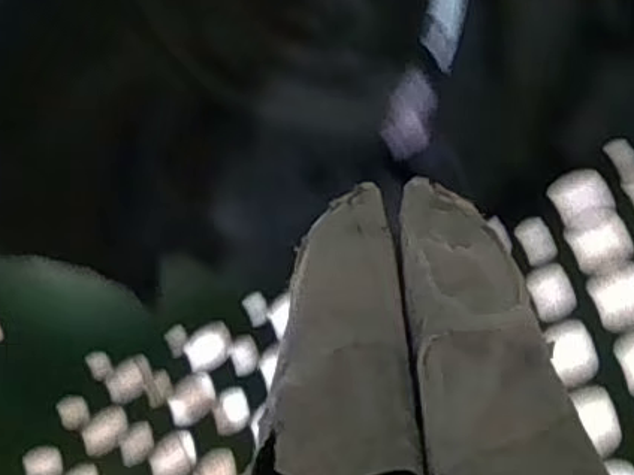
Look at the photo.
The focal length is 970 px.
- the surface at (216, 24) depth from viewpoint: 0.298 meters
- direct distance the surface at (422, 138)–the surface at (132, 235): 0.110 meters
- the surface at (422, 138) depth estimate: 0.314 meters
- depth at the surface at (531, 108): 0.309 meters
